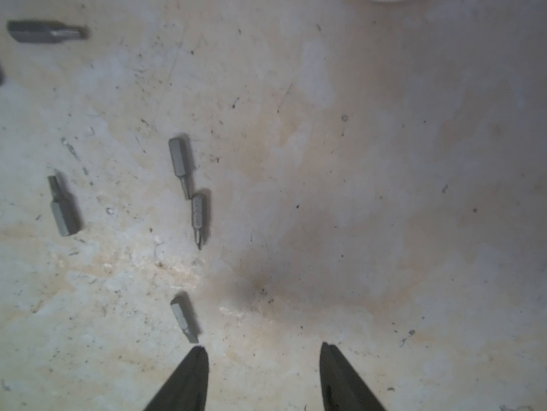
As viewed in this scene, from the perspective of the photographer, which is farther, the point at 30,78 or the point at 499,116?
the point at 499,116

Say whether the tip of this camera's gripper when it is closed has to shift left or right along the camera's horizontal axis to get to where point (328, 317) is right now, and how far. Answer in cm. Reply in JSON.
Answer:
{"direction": "right", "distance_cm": 3.2}

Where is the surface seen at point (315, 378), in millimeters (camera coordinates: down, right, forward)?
(92, 24, 129)

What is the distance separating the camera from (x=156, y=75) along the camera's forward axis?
9.6 centimetres

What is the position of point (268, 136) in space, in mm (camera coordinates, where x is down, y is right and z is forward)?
(-28, -3, 104)

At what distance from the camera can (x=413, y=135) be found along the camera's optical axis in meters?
0.110

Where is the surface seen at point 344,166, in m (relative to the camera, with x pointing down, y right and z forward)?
(-0.017, 0.033, 0.110)

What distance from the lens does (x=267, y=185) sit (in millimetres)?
108

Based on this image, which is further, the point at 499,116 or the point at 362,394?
the point at 499,116

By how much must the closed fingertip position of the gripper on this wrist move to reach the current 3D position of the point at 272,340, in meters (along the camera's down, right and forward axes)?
(0.014, 0.002, 0.028)

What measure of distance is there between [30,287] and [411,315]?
0.196m

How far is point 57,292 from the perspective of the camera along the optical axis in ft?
0.352

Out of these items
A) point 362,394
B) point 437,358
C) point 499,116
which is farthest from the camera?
point 437,358

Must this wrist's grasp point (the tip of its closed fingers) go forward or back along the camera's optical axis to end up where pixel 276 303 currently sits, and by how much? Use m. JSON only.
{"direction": "forward", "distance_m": 0.025}

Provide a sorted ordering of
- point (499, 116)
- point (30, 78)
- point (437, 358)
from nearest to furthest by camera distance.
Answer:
point (30, 78) < point (499, 116) < point (437, 358)

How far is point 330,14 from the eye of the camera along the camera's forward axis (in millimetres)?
98

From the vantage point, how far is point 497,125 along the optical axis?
0.113 metres

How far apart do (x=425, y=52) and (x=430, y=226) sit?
0.243 ft

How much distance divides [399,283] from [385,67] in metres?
0.098

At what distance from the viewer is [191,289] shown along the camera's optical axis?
11.3 cm

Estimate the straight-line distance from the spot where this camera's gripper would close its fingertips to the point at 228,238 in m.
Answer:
0.047

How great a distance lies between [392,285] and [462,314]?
0.047 metres

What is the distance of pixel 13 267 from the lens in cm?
10.3

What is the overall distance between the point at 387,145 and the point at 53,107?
14.6 centimetres

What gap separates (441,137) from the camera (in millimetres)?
112

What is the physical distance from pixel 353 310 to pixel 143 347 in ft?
0.371

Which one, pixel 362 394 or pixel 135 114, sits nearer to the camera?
pixel 362 394
